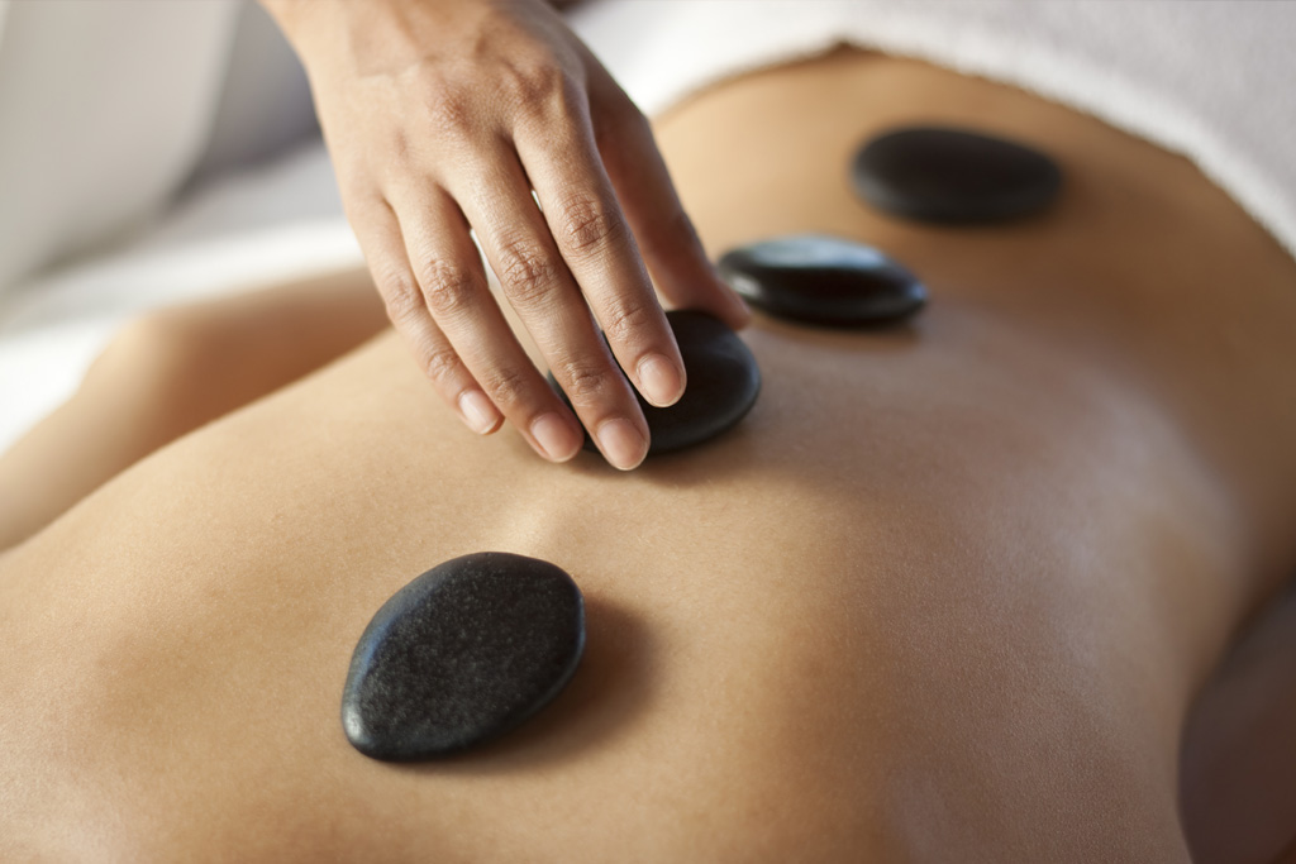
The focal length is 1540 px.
From this photo, how wide is the stone under fingertip at 706,385?
A) 11.2 centimeters
B) 5.5 centimeters
C) 2.7 centimeters
D) 22.7 centimeters
B)
